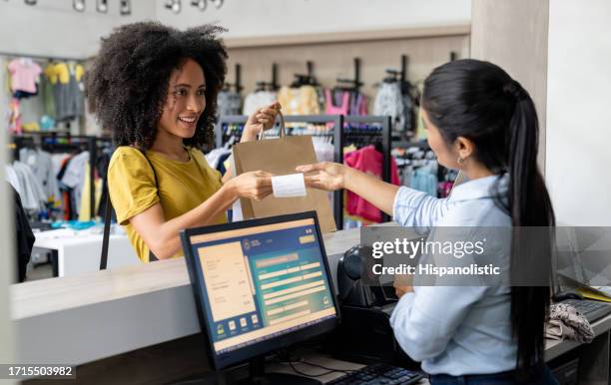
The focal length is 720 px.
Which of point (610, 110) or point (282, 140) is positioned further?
point (610, 110)

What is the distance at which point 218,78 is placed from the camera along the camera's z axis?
2592mm

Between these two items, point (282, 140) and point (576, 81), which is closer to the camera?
point (282, 140)

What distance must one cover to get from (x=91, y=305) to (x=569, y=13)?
2.79 m

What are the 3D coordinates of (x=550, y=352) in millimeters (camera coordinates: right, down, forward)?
(706, 462, 2074)

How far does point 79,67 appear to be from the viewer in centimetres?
1001

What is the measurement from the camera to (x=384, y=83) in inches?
324

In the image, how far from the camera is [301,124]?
5.49 m

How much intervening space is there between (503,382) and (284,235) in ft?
2.09

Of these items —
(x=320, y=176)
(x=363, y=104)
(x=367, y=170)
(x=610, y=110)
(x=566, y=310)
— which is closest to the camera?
(x=320, y=176)

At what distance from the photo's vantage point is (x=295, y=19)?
9109 millimetres

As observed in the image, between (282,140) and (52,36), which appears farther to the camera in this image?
(52,36)

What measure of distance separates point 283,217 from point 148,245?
1.61ft

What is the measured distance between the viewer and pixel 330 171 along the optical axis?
186 centimetres

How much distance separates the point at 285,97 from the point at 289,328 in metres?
7.36

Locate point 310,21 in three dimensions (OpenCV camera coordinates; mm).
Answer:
(69, -2139, 8992)

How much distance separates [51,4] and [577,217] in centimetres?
842

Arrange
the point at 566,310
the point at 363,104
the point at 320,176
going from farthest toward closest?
the point at 363,104
the point at 566,310
the point at 320,176

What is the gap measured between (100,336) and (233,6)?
8.72 m

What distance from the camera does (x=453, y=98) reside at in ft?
4.76

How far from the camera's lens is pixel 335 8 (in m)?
8.81

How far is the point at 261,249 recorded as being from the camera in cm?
175

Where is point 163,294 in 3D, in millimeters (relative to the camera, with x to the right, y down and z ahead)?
(-312, 225, 1581)
